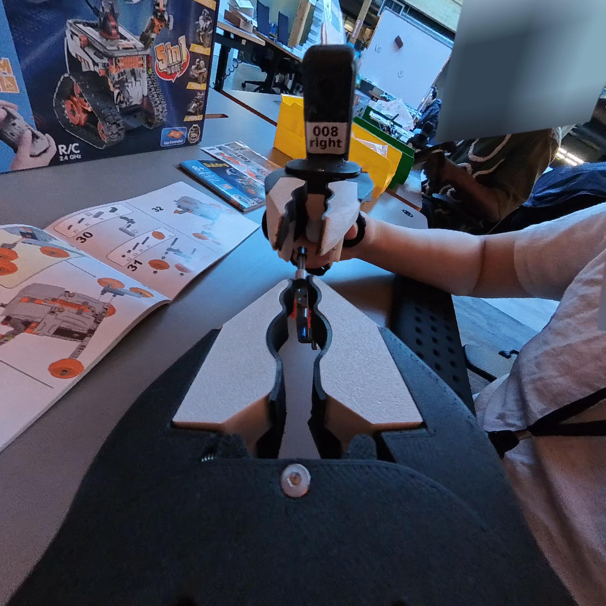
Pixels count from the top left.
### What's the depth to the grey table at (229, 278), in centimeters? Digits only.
26.9

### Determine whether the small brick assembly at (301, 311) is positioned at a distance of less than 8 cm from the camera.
No.

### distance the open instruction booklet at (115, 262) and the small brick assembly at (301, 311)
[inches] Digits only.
7.6

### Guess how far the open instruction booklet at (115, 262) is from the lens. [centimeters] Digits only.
22.3

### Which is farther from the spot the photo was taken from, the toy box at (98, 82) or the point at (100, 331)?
toy box at (98, 82)

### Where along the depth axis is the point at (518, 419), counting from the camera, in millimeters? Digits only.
265

